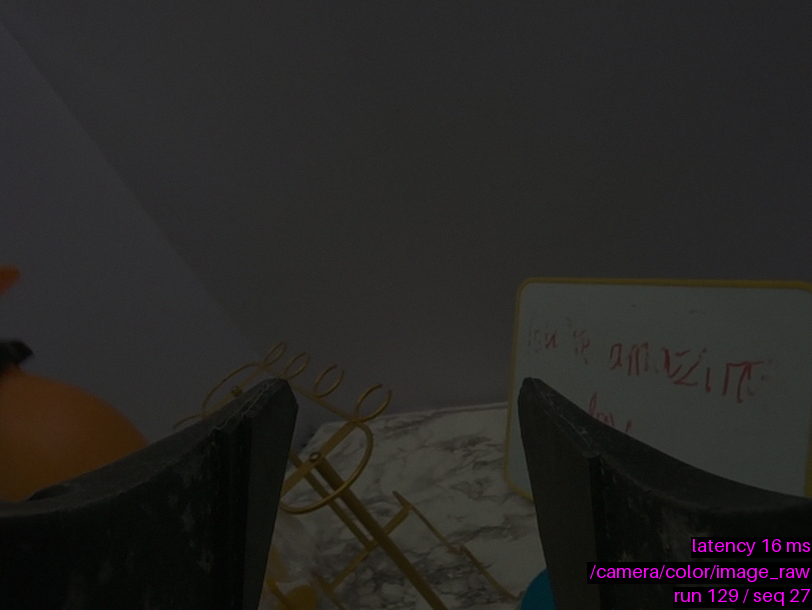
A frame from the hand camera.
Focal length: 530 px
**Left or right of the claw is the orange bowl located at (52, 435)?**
Left

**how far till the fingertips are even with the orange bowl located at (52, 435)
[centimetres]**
5.8 centimeters

